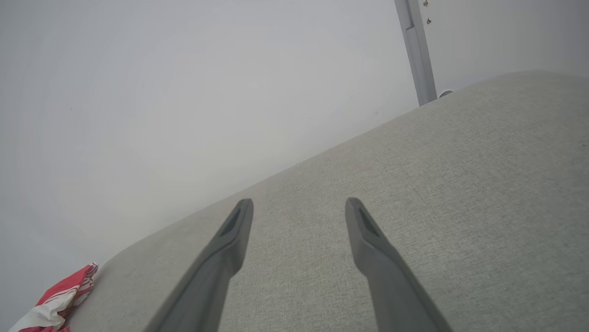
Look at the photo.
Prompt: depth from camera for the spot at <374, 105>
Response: about 0.568 metres

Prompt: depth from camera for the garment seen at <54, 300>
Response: about 0.429 metres

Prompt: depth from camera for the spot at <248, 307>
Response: about 0.241 metres

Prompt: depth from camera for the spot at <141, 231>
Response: about 0.735 metres

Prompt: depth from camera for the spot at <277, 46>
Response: about 0.496 metres

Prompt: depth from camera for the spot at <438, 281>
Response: about 0.176 metres

